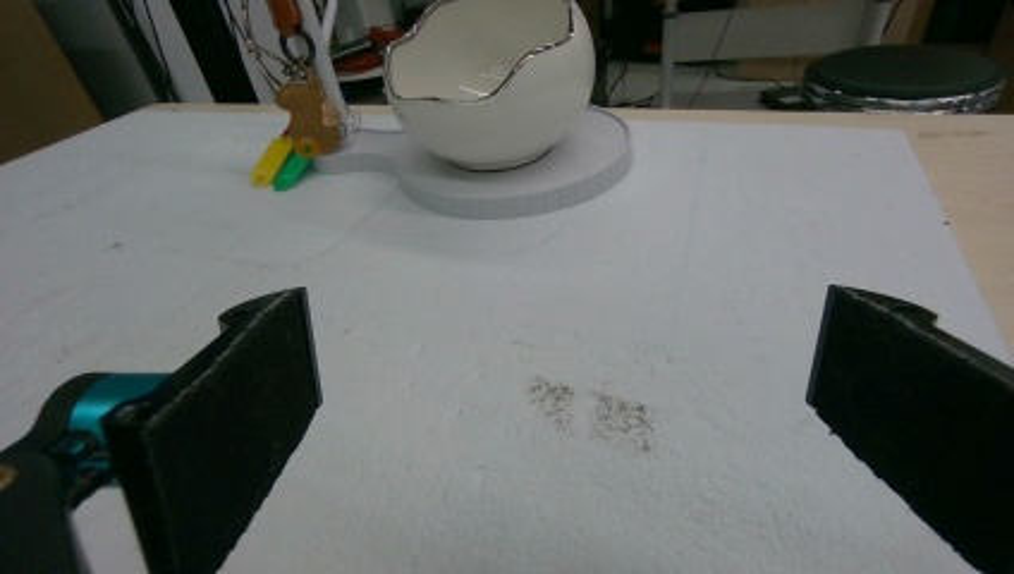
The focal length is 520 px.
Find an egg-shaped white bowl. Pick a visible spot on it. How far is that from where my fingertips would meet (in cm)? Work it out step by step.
Where the fingertips would meet: at (547, 316), depth ≈ 11.2 cm
Egg-shaped white bowl: at (491, 63), depth ≈ 37.5 cm
Ahead = object depth - fingertip depth = 37.5 - 11.2 = 26.3 cm
Right of the fingertips ≈ -2.0 cm
Down from the fingertips ≈ -16.8 cm
Straight-line distance = sqrt(ahead^2 + right^2 + down^2) = sqrt(26.3^2 + (-2.0)^2 + (-16.8)^2) = 31.3 cm
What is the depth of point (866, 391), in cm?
8.0
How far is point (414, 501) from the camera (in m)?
0.177
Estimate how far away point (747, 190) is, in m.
0.312
